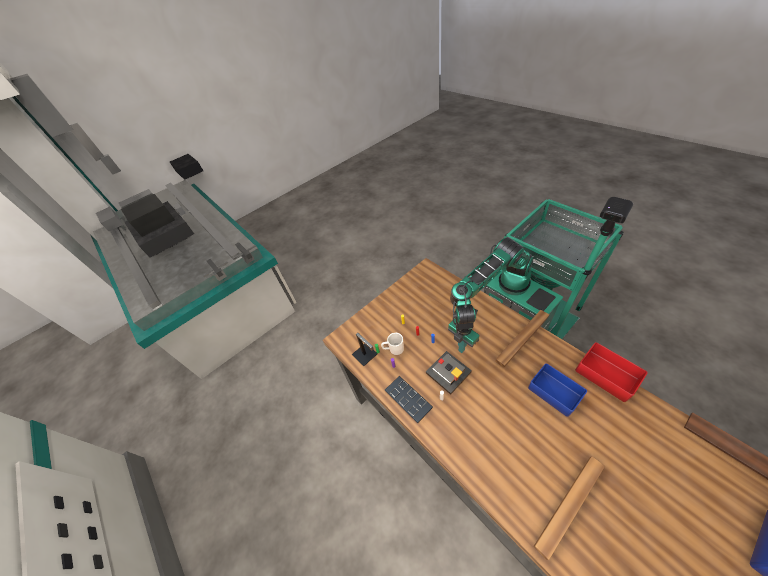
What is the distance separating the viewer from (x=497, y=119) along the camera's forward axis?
203.03 inches

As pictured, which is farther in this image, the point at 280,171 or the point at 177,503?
the point at 280,171

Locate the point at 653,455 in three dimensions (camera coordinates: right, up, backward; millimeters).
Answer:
(1045, -650, -1244)

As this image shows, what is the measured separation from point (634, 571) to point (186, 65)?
4580mm

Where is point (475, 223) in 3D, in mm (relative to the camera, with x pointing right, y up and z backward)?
(1017, 717, -3565)

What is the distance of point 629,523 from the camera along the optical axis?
1123mm

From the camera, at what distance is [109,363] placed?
2931 mm

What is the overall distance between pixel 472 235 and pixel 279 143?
2.688m

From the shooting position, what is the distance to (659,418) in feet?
4.344

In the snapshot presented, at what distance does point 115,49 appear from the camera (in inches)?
107.29

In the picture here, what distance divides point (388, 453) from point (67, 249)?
3.026 meters

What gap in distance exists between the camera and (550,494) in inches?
47.41

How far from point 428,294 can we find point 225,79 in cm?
327.7

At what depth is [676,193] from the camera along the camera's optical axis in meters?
3.474

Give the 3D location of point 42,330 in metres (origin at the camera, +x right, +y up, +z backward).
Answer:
(-3.534, -0.440, -3.318)

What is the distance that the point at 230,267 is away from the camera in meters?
2.351

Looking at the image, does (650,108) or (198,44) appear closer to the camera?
(198,44)

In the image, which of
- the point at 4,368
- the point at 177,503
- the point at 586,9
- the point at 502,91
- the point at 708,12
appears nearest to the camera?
the point at 177,503

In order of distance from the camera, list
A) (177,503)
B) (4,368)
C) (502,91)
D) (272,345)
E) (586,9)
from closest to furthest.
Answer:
(177,503)
(272,345)
(4,368)
(586,9)
(502,91)

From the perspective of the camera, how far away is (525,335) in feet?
5.296

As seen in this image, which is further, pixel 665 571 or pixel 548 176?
pixel 548 176

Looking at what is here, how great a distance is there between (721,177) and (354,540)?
5040 mm

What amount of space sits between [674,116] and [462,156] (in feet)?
8.593
